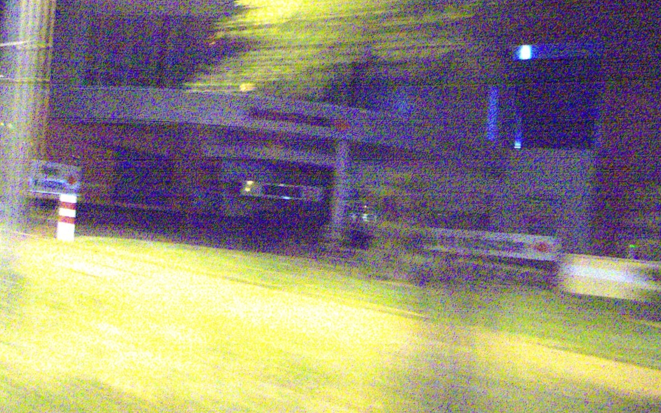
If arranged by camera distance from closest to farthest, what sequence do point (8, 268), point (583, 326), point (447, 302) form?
point (447, 302) < point (8, 268) < point (583, 326)

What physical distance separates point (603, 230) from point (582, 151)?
4919mm

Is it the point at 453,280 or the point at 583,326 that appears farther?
the point at 583,326

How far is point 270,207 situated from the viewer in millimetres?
48107

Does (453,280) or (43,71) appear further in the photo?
(43,71)

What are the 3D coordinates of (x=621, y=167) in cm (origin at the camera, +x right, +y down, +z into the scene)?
(1759, -225, 3576)

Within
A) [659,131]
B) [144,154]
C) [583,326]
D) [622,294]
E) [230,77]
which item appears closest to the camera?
[230,77]

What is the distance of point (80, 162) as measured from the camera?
2717 centimetres

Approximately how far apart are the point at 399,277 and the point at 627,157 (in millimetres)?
29661

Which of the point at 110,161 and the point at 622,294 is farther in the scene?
the point at 110,161

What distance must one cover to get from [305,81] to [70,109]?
24830mm

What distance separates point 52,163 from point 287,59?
85.1 ft

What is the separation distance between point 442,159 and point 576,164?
3704 cm

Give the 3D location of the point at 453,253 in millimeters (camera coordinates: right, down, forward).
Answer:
(612, 229, 2871)

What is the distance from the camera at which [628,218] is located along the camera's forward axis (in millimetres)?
35455

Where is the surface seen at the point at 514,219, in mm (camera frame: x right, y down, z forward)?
(11995, 861, 37856)

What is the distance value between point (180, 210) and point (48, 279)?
30470mm

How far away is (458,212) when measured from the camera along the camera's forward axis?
9.43ft

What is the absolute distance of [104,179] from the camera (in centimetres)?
2883

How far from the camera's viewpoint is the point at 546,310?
9.79m

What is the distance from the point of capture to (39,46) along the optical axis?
14.8 feet

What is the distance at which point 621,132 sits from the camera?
1413 inches

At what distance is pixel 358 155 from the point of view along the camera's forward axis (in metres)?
36.5
